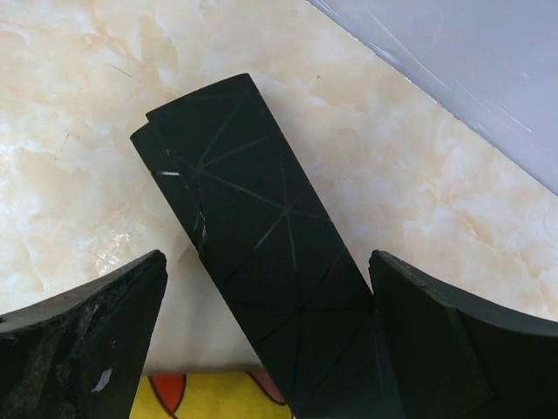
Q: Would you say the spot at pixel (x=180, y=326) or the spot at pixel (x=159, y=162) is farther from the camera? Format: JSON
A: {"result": "spot at pixel (x=180, y=326)"}
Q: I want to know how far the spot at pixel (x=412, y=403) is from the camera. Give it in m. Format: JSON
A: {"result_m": 0.108}
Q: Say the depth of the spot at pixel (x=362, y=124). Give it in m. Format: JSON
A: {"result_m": 0.175}
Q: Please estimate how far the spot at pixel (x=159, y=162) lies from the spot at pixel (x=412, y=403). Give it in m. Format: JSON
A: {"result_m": 0.121}
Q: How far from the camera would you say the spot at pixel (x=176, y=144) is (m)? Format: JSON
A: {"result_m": 0.129}
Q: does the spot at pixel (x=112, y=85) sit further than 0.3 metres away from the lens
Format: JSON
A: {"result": false}
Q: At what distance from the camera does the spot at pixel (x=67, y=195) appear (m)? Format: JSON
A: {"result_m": 0.154}
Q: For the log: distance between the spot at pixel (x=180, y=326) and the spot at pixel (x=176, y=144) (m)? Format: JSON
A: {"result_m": 0.086}
